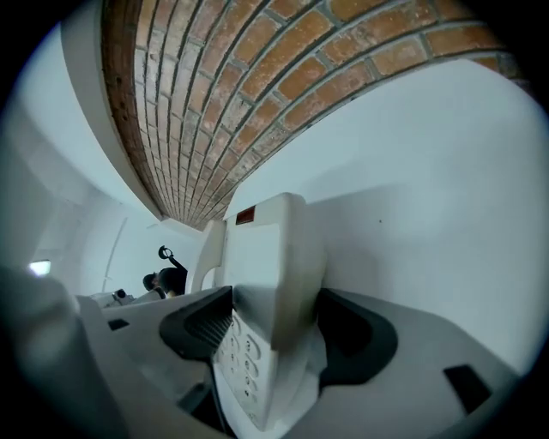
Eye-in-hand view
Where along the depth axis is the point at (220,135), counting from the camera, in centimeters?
around 33.6 centimeters
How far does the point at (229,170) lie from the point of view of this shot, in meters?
around 0.484 meters
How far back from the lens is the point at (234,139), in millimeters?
around 339 millimeters
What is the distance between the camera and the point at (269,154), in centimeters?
around 36.8 centimeters
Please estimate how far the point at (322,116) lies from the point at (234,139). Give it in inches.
around 10.0 inches
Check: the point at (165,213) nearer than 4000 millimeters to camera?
yes
